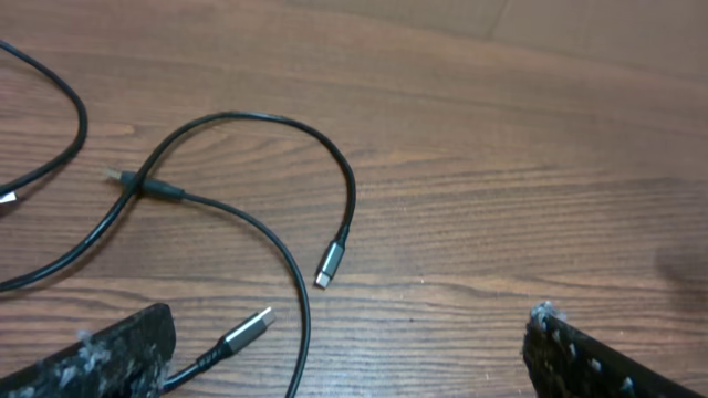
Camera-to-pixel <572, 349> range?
The depth is 2.9 inches.
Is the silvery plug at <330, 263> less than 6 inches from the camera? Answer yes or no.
no
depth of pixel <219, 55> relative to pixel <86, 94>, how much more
About 2.7 inches.
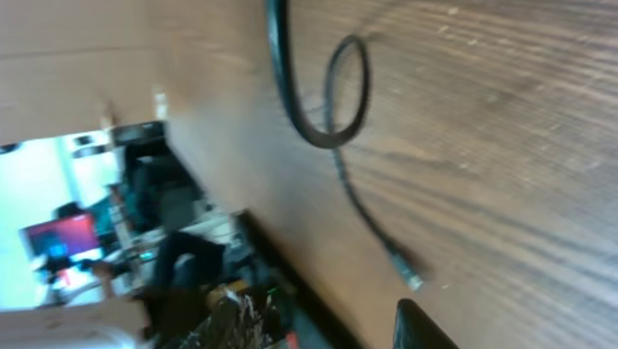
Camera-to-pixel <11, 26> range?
The depth is 28.3 inches.
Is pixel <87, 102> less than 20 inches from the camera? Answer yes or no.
no
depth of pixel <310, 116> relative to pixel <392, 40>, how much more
About 4.1 inches.
